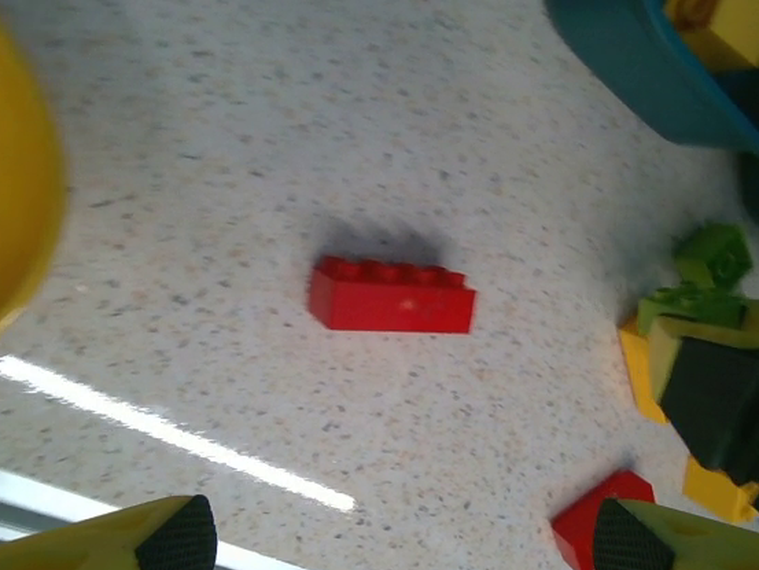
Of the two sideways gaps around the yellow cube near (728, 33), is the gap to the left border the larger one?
yes
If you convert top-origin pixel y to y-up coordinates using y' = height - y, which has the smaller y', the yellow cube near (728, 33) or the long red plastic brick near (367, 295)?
the long red plastic brick
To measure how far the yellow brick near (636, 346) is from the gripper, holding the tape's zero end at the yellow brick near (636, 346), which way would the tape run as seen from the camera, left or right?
left
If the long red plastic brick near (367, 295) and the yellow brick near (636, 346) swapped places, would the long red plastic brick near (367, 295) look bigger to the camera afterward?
no
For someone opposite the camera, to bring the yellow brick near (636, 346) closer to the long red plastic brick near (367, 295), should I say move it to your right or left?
right
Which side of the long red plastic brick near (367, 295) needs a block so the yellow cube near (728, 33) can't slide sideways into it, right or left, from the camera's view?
right
